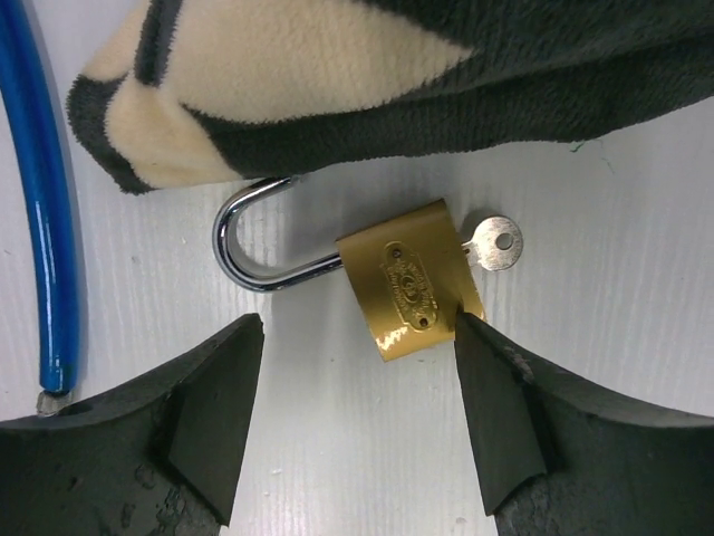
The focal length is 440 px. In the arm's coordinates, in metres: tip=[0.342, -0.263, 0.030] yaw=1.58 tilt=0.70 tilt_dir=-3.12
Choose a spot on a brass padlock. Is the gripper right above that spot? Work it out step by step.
Brass padlock: at (412, 293)
Spot straight below the gripper: (357, 310)
Offset right in the image ≈ 0.019 m
Offset up in the image ≈ 0.011 m
Image right, in the arm's axes = (cos(yaw), sin(yaw)) = (cos(1.58), sin(1.58)) = (-0.009, 1.000)
Image up, in the arm's axes = (-sin(yaw), cos(yaw)) = (-1.000, -0.009)
Move = offset right × image right + offset up × image up = 0.019 × (-0.009, 1.000) + 0.011 × (-1.000, -0.009) = (-0.011, 0.019) m
Target = tip + move = (0.342, -0.263) + (-0.011, 0.019) = (0.331, -0.244) m
Length of the move = √((-0.011)² + 0.019²) = 0.022 m
Lined up (within 0.02 m)? 0.022 ≥ 0.02, so no
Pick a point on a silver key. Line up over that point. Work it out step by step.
Silver key: at (493, 241)
Spot straight below the gripper: (357, 310)
Offset right in the image ≈ 0.048 m
Offset up in the image ≈ 0.027 m
Image right, in the arm's axes = (cos(yaw), sin(yaw)) = (cos(1.58), sin(1.58)) = (-0.009, 1.000)
Image up, in the arm's axes = (-sin(yaw), cos(yaw)) = (-1.000, -0.009)
Move = offset right × image right + offset up × image up = 0.048 × (-0.009, 1.000) + 0.027 × (-1.000, -0.009) = (-0.027, 0.048) m
Target = tip + move = (0.342, -0.263) + (-0.027, 0.048) = (0.315, -0.215) m
Length of the move = √((-0.027)² + 0.048²) = 0.055 m
Lined up to begin with (within 0.02 m)? 0.055 ≥ 0.02, so no
